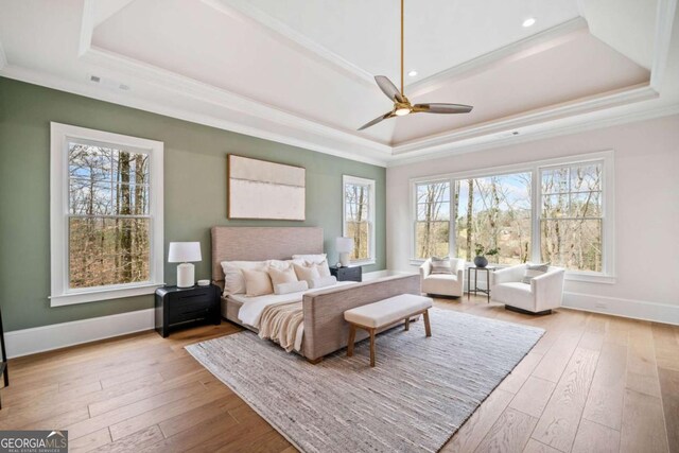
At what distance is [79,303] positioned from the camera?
11.1ft

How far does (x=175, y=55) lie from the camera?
134 inches

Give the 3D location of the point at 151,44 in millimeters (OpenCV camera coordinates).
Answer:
(-2035, -1972, 3209)

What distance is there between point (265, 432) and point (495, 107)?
5421 millimetres

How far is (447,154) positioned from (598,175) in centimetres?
257

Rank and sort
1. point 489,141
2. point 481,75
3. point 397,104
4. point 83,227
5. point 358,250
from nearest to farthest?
point 397,104, point 83,227, point 481,75, point 489,141, point 358,250

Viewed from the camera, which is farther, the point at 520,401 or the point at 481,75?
the point at 481,75

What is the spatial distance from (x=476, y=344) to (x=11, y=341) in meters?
4.92

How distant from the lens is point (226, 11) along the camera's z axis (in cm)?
318

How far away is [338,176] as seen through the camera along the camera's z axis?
639 centimetres

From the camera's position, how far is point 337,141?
571 centimetres

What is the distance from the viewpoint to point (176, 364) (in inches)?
115

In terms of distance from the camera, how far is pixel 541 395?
7.81 feet

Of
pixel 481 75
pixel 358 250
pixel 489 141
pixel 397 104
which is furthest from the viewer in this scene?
pixel 358 250

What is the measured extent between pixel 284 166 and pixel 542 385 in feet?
15.1

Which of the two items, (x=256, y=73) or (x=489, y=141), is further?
(x=489, y=141)

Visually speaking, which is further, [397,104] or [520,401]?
[397,104]

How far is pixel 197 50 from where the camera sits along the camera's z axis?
11.3ft

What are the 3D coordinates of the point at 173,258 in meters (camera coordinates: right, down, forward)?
(-2.06, 0.39, 3.68)

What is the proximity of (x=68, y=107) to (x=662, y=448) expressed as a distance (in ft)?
19.4

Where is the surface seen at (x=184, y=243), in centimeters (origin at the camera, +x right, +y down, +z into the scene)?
(-197, 21, 376)

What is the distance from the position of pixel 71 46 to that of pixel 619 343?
6.43 meters

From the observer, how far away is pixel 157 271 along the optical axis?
12.9ft
